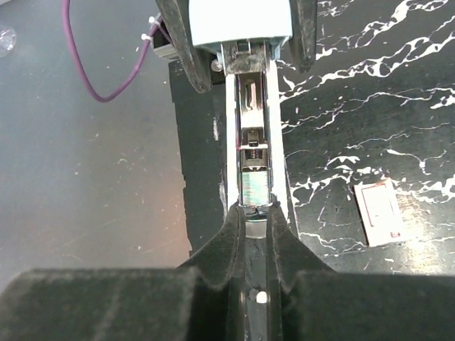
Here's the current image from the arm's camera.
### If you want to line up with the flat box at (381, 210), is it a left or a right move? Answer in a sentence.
In the photo, the flat box at (381, 210) is found to the right of the gripper.

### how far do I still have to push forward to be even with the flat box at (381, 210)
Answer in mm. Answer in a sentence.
The approach-axis offset between the TCP and the flat box at (381, 210) is 107 millimeters.

